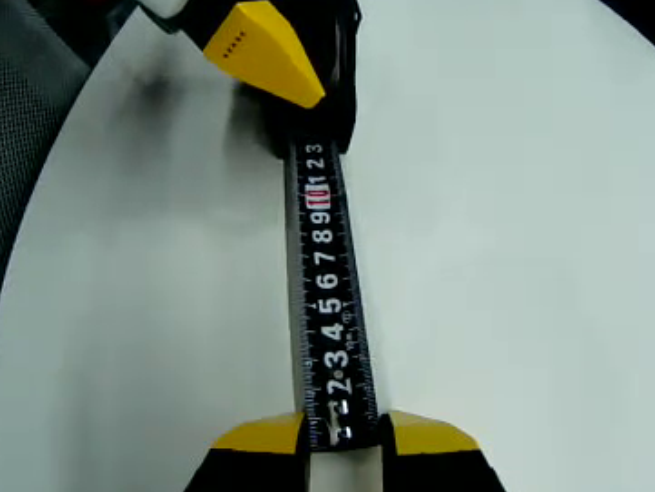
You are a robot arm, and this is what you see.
Farther one, the surface at (238, 238) or the surface at (138, 118)?
The surface at (138, 118).
Which is nearest the camera out of the surface at (180, 97) and the surface at (193, 445)?
The surface at (193, 445).
checking depth order, the surface at (563, 73) or the surface at (291, 224) nearer the camera?
The surface at (291, 224).
What distance separates the surface at (106, 327) from the camera?
14.4 cm.
Say how far the surface at (238, 238) is from the surface at (106, 327).
7.1 cm.
